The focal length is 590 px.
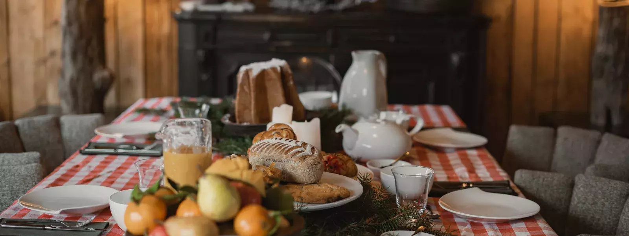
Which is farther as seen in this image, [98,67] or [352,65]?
[98,67]

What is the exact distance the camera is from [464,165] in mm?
1604

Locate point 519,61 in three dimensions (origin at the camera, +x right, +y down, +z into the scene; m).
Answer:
(1.35, -0.37, 3.84)

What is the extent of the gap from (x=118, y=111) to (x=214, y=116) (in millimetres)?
2124

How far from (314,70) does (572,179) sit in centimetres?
217

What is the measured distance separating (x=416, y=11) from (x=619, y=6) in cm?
105

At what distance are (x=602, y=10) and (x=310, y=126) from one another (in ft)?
7.79

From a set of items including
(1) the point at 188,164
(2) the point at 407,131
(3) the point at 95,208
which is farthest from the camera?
(2) the point at 407,131

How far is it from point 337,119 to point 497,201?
26.5 inches

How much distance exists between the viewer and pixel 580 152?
75.7 inches

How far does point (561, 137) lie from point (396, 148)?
0.76 m

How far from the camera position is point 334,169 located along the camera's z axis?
4.21 feet

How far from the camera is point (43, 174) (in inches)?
55.1

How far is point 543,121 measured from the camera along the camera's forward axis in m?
3.65

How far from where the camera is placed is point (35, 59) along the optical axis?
149 inches

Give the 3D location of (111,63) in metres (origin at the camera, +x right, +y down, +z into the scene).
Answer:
(-1.34, -0.36, 3.86)

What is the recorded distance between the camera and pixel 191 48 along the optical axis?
346 centimetres

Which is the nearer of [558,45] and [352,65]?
[352,65]

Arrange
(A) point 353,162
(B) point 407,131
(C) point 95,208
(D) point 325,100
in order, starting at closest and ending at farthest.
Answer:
(C) point 95,208 → (A) point 353,162 → (B) point 407,131 → (D) point 325,100

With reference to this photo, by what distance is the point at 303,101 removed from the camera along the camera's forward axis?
2229 millimetres

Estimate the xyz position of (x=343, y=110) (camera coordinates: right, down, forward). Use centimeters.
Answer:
(9, -2, 189)

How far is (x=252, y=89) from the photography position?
175cm
